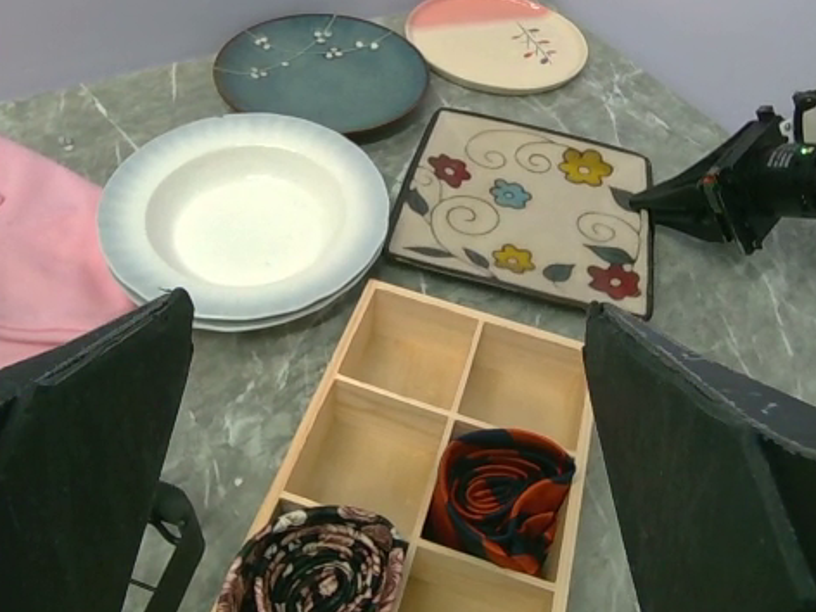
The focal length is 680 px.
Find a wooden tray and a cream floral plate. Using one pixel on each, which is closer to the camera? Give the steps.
Wooden tray: at (426, 370), depth ≈ 47.0 cm
Cream floral plate: at (507, 203), depth ≈ 58.9 cm
Compare the depths: 47.0 < 58.9
Answer: wooden tray
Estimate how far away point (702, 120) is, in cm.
72.9
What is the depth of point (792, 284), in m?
0.568
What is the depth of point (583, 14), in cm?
87.9
